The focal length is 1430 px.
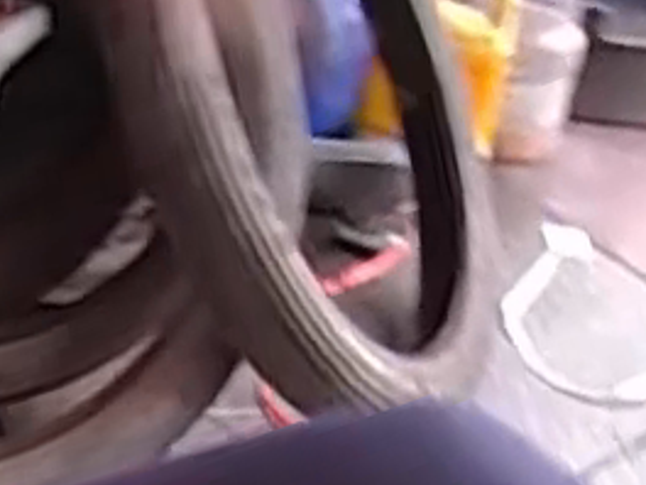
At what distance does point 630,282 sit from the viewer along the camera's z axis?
147.7 centimetres

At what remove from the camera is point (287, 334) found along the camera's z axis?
0.932m

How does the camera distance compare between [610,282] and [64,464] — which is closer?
[64,464]

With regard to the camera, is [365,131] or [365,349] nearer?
[365,349]

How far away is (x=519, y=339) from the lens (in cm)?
134.7

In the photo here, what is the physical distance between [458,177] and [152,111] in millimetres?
474

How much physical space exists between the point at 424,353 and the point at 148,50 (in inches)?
14.22

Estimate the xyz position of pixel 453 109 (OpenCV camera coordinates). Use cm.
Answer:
(12.4, -12.8, 137.9)

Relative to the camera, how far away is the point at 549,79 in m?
1.670

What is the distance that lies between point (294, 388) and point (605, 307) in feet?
1.925

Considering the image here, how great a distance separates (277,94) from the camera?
1.040m

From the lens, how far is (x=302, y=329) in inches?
36.90

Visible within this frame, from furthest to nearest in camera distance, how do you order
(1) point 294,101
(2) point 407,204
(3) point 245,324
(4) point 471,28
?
(4) point 471,28 > (2) point 407,204 > (1) point 294,101 > (3) point 245,324

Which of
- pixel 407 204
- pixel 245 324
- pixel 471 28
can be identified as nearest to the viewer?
pixel 245 324

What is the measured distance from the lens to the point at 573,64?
1.692m

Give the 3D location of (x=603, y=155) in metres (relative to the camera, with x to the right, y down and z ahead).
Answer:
(0.376, -0.118, 1.967)

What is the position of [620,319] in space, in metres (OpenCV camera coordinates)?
(0.289, 0.075, 1.431)

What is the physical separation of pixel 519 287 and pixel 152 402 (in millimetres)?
573

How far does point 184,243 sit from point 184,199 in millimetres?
29

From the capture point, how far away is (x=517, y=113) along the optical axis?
5.466 feet

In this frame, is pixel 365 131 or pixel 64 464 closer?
pixel 64 464

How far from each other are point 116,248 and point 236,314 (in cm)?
35.4

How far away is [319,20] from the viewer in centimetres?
154.9
